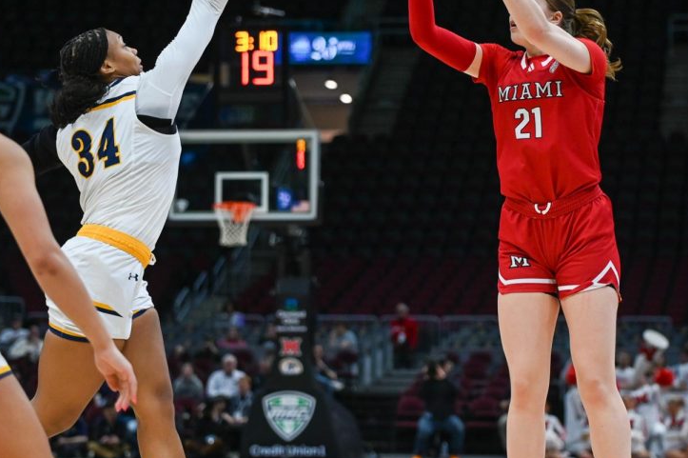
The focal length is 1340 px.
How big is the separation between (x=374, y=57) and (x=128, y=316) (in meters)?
23.7

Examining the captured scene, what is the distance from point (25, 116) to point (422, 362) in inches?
387

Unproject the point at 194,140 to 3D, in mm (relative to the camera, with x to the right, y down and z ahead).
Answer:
(-1576, -935, 14192)

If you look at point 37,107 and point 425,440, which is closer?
point 425,440

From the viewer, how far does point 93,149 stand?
4.74 m

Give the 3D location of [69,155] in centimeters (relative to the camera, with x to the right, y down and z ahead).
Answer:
(-98, -26, 481)

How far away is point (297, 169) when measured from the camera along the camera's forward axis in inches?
566

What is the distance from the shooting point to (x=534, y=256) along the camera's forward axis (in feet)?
15.7

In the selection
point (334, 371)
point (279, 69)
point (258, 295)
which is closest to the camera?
point (279, 69)

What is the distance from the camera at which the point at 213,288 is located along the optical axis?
2176 cm

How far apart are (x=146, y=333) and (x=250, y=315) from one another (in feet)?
49.9

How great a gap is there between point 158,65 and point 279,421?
1099cm

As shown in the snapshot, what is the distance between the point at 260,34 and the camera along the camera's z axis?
14.5 m

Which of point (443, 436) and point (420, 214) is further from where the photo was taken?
point (420, 214)

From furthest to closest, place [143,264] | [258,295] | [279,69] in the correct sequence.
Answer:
[258,295] > [279,69] > [143,264]

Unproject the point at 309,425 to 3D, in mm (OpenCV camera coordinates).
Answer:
(-384, 2207, 15132)

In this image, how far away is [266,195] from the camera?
48.0 feet

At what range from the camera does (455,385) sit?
659 inches

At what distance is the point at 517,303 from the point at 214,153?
1136cm

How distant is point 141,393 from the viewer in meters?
4.68

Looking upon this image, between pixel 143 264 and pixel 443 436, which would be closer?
pixel 143 264

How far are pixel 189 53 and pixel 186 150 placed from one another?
1571cm

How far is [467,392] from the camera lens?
56.3 ft
